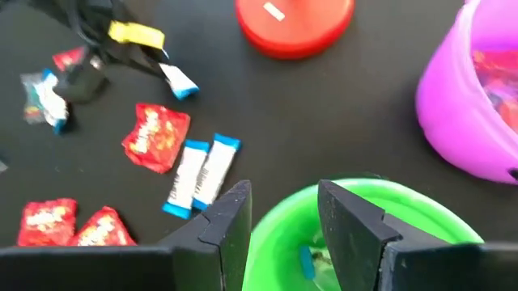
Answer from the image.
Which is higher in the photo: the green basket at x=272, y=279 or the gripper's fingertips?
The gripper's fingertips.

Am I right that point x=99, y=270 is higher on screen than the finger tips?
Nope.

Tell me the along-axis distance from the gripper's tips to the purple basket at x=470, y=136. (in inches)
4

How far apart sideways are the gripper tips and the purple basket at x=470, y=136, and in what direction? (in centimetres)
14 right

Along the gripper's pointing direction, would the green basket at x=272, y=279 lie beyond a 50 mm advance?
Yep.

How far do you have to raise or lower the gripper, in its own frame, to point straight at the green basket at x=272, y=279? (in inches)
5 down

